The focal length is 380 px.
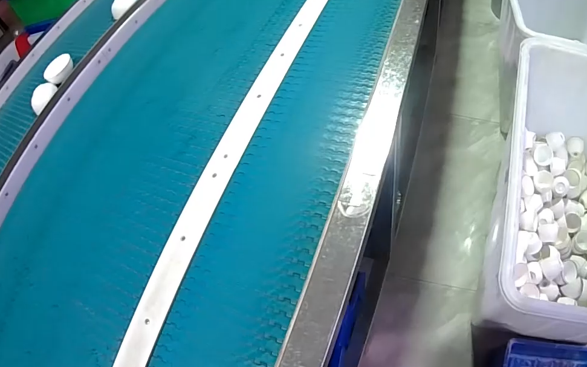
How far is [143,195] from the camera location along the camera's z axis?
65.1 cm

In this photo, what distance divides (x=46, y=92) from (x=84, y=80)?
13.6 cm

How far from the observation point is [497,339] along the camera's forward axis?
3.266 feet

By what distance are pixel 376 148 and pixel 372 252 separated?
25.46 inches

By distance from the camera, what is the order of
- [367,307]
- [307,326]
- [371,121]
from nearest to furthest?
[307,326]
[371,121]
[367,307]

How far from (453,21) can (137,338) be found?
7.219 ft

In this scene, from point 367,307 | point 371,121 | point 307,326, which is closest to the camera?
point 307,326

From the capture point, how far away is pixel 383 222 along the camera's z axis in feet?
3.737

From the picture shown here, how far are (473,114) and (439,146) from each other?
1.062 feet

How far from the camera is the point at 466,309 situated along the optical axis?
1.198m

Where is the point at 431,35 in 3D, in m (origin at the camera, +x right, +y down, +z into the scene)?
(0.601, -0.651, 1.477)

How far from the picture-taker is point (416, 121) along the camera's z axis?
138.1cm

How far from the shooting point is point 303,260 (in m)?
0.531

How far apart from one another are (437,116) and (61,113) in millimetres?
1408

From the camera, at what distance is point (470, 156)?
1508 mm

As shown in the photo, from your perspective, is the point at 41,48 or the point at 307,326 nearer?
the point at 307,326

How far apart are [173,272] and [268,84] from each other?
0.404 meters

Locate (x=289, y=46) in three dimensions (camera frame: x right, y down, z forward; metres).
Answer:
(-0.012, -0.298, 0.780)

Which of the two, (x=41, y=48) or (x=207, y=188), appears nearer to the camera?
(x=207, y=188)

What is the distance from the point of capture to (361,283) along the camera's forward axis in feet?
3.644

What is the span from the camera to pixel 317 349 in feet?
1.373

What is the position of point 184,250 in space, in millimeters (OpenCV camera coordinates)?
(-174, 108, 573)
